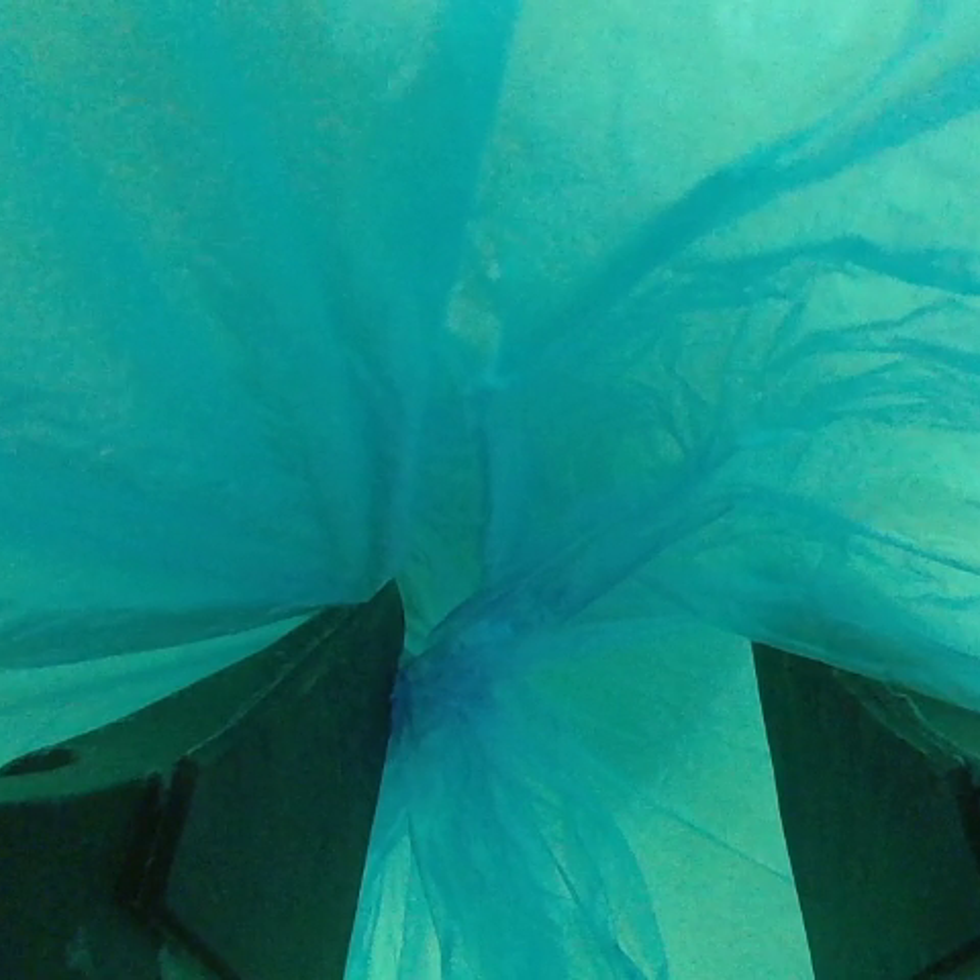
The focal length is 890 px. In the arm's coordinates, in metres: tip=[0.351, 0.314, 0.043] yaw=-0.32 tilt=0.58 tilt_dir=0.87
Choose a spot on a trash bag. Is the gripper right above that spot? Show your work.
Trash bag: at (866, 335)
Going straight down, the gripper lands at: (574, 591)
Offset right in the picture ~ 0.045 m
Offset up in the picture ~ 0.043 m
Picture right, in the arm's axes = (cos(yaw), sin(yaw)) = (cos(-0.32), sin(-0.32)) = (0.949, -0.315)
Picture up, in the arm's axes = (-sin(yaw), cos(yaw)) = (0.315, 0.949)
Move = offset right * picture right + offset up * picture up = 0.045 * (0.949, -0.315) + 0.043 * (0.315, 0.949) = (0.056, 0.027) m
Target = tip + move = (0.351, 0.314) + (0.056, 0.027) = (0.407, 0.341) m
Distance to move = sqrt(0.056**2 + 0.027**2) = 0.062 m
Lined up (within 0.02 m)? 0.062 >= 0.02, so no
